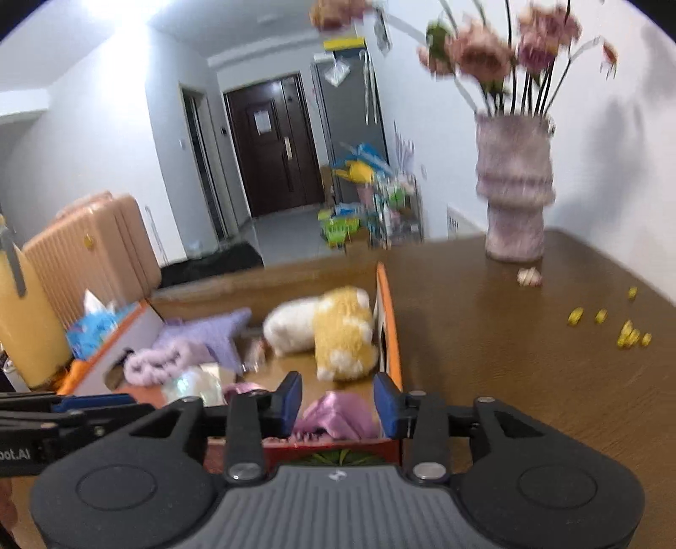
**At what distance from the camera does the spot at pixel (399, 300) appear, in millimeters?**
Depth: 408 mm.

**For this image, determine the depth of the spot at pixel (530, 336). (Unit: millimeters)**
That's 295 mm.

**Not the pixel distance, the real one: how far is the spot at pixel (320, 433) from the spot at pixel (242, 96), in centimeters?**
My estimate is 486.1 cm.

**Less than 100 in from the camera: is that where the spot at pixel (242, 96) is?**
No

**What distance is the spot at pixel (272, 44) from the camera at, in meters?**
The depth is 3.088 m.

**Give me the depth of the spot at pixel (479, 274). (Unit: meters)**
The camera is 0.431 m from the spot at pixel (479, 274).

